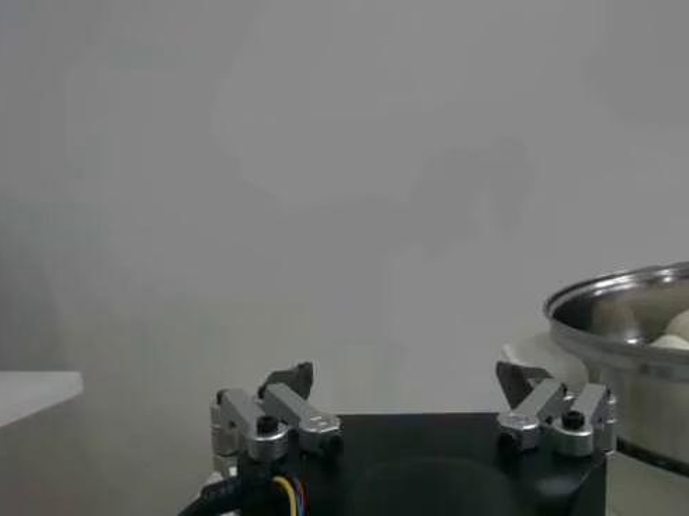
The depth at the spot at x=505, y=146 is 24.2 inches.
Measured point to point, the spot at x=236, y=341 and the spot at x=686, y=96 are 28.0 inches apart.
The estimated depth of the spot at x=324, y=108 from the camera is 25.3 inches.
In the real scene, the spot at x=618, y=290 and the spot at x=10, y=28 are separated by 34.0 inches, point to point.
The distance from the camera to the spot at x=73, y=164 is 27.6 inches.
The camera's distance to the spot at x=686, y=96 comes out to 22.7 inches.
The depth at the spot at x=236, y=341 is 27.3 inches.
The spot at x=10, y=28 lies at roughly 27.2 inches from the camera.
